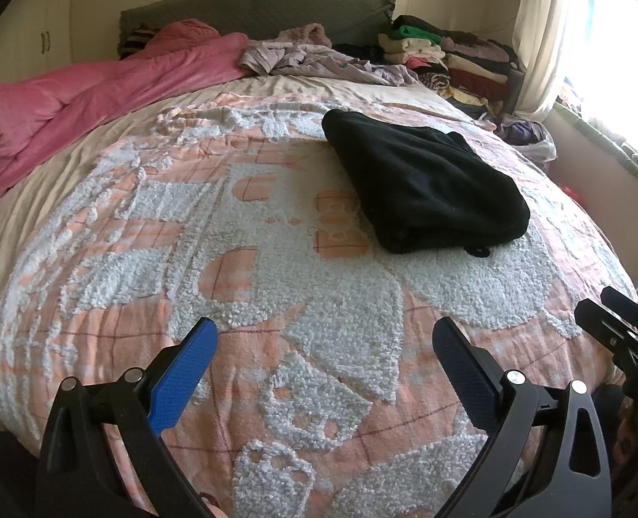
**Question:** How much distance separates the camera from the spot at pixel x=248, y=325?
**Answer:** 0.166 m.

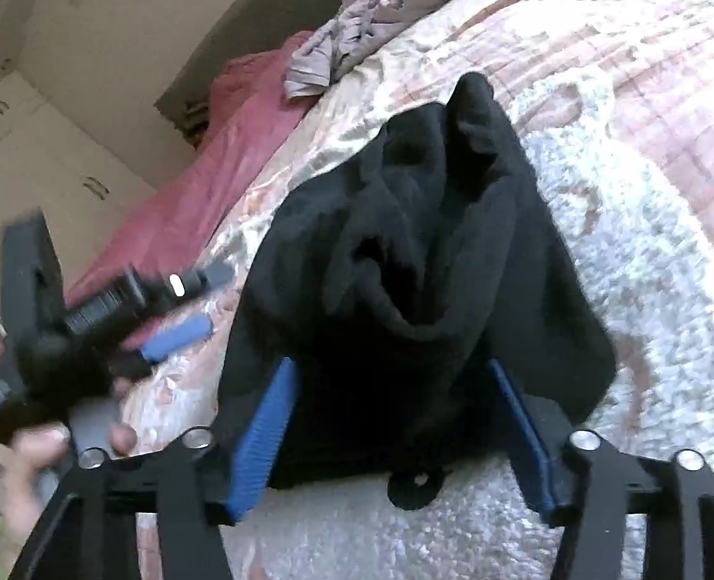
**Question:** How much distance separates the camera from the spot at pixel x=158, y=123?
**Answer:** 2.276 m.

